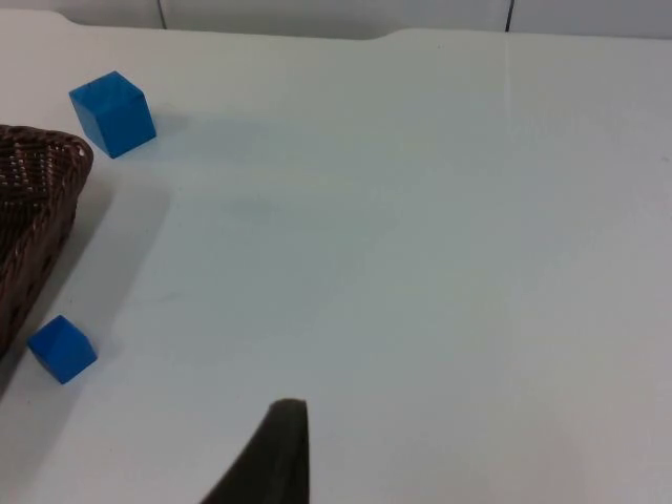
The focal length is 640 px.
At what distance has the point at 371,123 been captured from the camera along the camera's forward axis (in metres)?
0.632

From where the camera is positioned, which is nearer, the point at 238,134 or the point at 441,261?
the point at 441,261

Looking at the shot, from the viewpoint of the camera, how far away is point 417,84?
2.212ft

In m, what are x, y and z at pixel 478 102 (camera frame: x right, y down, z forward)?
(0.146, -0.171, 0.653)

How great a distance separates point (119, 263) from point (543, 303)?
33.3 centimetres

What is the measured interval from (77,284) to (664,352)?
43.7cm

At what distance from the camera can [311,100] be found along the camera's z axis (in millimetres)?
658

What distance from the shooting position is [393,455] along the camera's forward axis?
1.338 ft

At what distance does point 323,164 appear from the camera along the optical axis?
593 mm

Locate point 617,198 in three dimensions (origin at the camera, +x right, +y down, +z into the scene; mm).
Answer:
(245, -62, 559)

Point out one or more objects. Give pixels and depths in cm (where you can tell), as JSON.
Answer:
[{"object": "large blue block", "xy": [111, 114], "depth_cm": 57.3}, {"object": "small blue block", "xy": [62, 350], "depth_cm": 43.0}, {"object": "basket", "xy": [32, 210]}]

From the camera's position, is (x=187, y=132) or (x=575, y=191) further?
(x=187, y=132)

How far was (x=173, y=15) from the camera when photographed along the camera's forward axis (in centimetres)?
76.3

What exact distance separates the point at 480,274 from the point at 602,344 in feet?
0.332

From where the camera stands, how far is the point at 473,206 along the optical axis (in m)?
0.555

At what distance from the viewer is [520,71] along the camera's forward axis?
0.687 m

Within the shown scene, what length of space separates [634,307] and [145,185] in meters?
0.417

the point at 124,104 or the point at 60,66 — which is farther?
the point at 60,66
